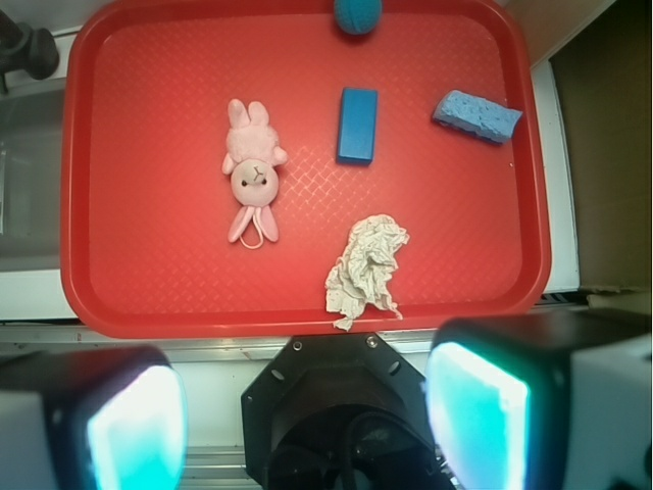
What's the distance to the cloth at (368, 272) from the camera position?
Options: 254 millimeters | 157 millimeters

254 millimeters

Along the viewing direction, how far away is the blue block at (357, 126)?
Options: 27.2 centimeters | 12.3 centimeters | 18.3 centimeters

27.2 centimeters

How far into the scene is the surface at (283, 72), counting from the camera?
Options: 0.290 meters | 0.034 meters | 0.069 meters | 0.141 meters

0.290 meters

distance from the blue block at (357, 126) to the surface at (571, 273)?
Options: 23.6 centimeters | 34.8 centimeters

23.6 centimeters

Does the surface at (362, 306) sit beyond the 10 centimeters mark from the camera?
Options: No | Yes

Yes

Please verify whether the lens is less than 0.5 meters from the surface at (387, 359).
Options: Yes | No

Yes

